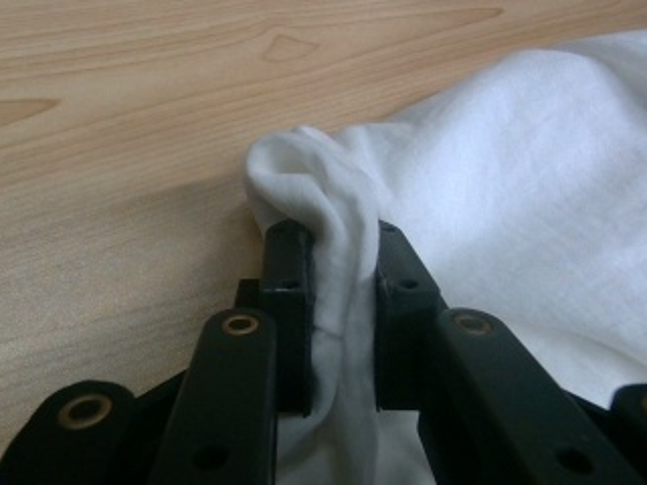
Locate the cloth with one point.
(569, 203)

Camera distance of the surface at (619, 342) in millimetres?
112

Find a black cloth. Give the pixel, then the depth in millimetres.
can't see any black cloth

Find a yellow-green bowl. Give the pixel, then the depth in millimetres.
no yellow-green bowl visible

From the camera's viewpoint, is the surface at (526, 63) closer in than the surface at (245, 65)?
no

